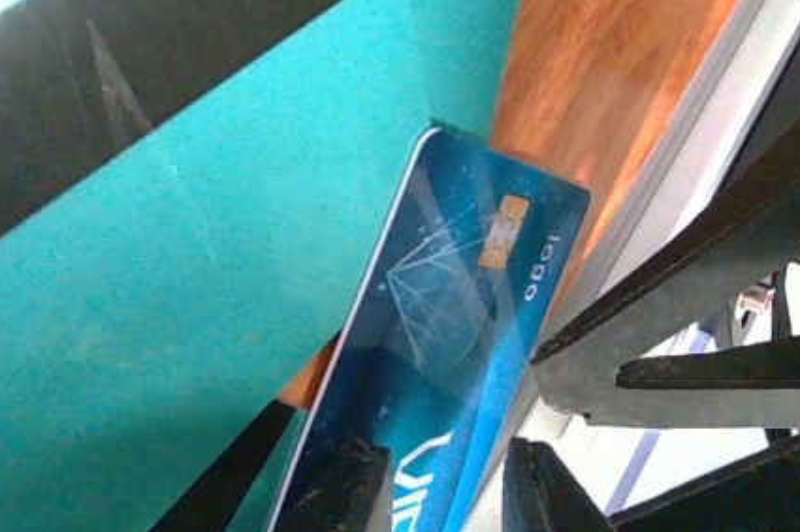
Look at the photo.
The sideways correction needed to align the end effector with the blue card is 0.3 cm to the right.
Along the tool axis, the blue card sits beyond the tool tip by 1.9 cm.
